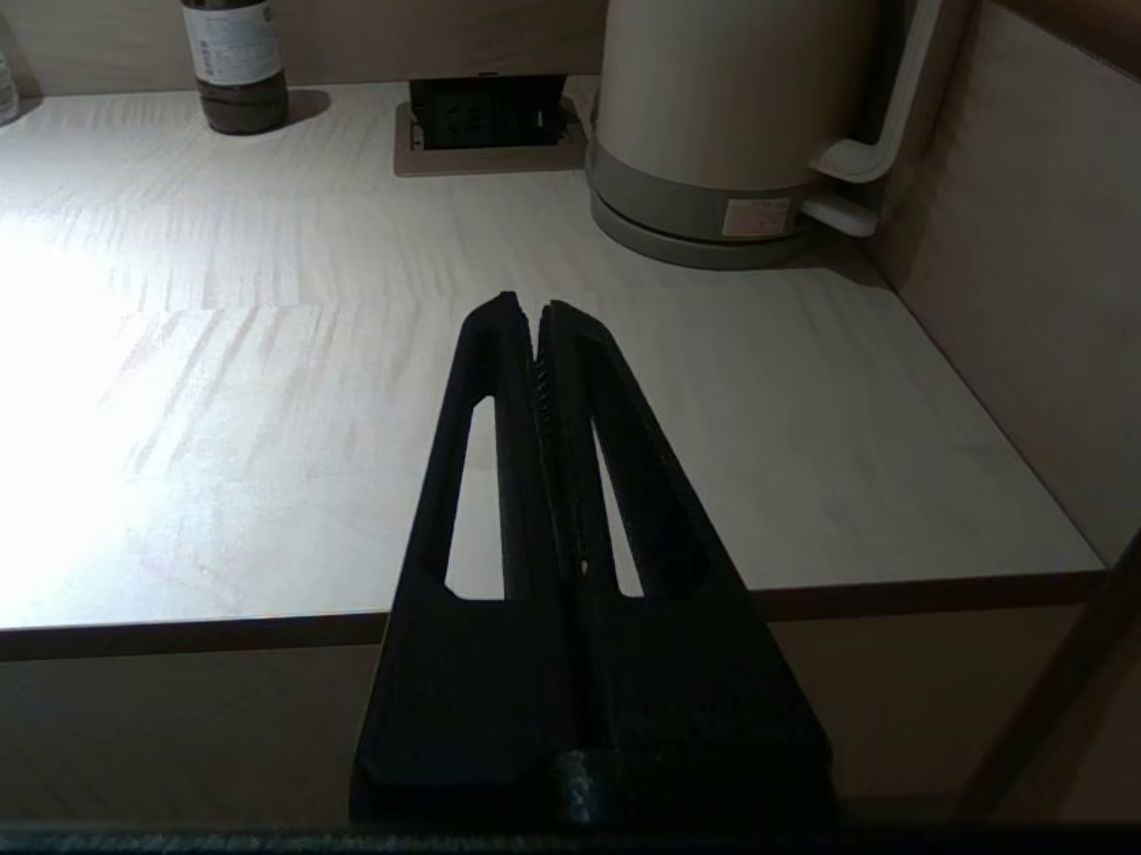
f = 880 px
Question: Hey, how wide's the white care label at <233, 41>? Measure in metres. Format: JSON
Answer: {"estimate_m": 0.060}

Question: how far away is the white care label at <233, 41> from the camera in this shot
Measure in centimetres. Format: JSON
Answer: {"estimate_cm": 61.1}

